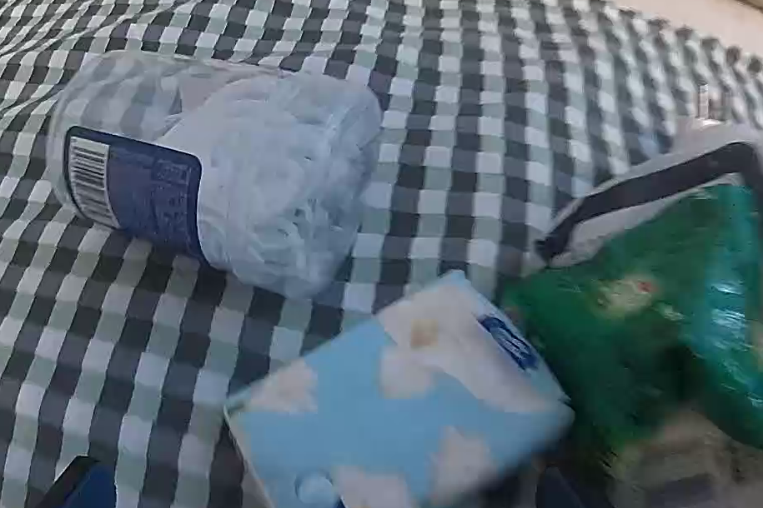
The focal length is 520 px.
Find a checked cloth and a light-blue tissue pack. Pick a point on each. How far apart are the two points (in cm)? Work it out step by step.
Checked cloth: pixel (12, 346), depth ~ 14.7 cm
Light-blue tissue pack: pixel (395, 421), depth ~ 11.2 cm
Offset in the image plane ~ 11.9 cm
Depth offset = 14.7 - 11.2 = 3.5 cm
Distance = sqrt(offset in the image plane**2 + depth offset**2) = sqrt(11.9**2 + 3.5**2) = 12.4 cm
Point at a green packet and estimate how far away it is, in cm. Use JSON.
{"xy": [654, 321], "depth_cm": 9.1}
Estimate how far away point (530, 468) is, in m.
0.126
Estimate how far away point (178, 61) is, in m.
0.138
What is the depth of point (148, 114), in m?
0.124
